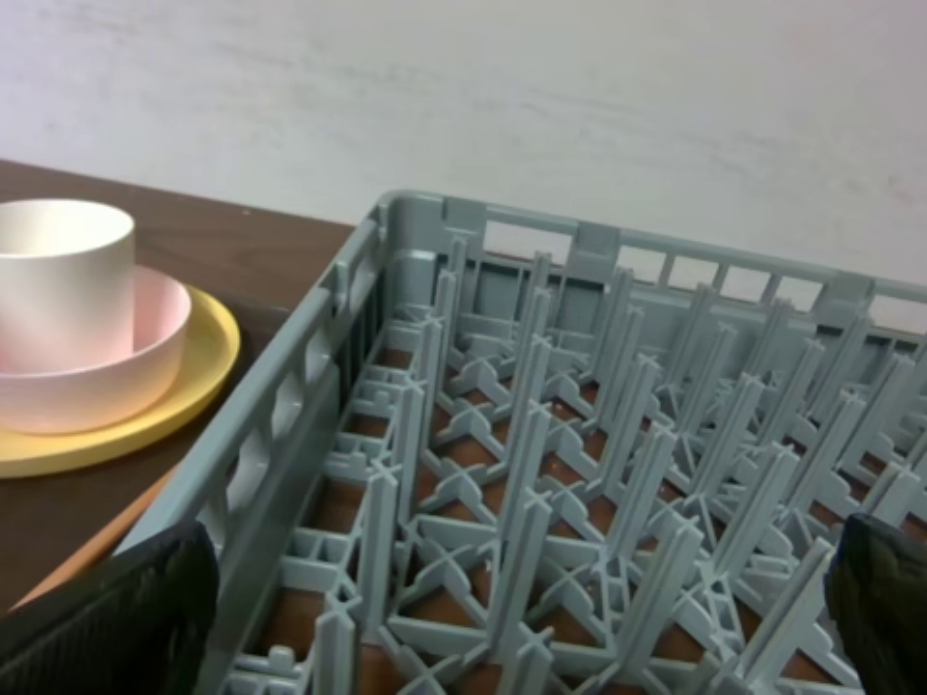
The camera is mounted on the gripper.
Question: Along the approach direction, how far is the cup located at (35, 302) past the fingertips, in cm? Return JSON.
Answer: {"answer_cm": 20.0}

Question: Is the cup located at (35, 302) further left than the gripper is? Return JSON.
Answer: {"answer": true}

